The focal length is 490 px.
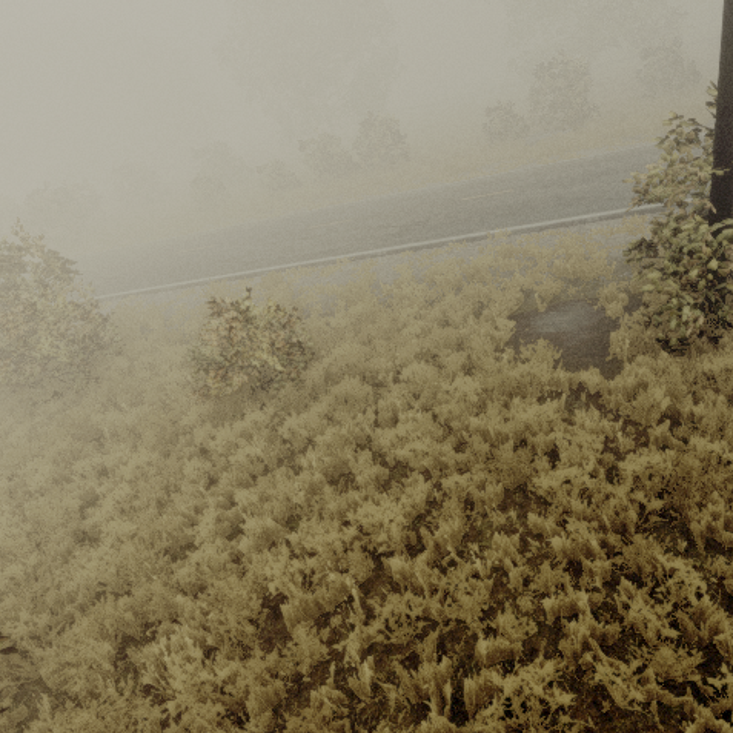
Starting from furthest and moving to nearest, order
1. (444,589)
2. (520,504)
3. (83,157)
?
(83,157) → (520,504) → (444,589)

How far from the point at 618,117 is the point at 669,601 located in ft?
76.4

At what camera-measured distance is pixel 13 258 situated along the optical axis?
1144cm

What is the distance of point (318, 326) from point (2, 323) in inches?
258

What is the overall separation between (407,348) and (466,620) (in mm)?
4655

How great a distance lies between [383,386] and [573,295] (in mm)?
4398

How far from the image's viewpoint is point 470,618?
15.8 feet

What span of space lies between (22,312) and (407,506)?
9.17 m

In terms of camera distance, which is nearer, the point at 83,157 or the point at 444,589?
the point at 444,589

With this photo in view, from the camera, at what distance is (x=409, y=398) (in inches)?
310

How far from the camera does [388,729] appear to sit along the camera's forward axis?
14.0 ft

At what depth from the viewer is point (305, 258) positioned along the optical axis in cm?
1541

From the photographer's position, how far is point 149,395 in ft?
33.5

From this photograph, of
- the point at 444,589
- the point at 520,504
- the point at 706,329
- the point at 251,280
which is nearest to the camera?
the point at 444,589

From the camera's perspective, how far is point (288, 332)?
919cm

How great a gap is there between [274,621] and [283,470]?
6.84 ft

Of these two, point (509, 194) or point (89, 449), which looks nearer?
point (89, 449)

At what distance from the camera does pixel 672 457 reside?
15.8ft

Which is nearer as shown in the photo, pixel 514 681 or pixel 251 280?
pixel 514 681

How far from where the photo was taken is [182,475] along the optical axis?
7859 mm

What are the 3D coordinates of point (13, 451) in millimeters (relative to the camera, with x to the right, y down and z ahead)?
(-6012, 1401, 8987)

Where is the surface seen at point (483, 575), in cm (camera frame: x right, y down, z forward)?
(122, 212, 517)
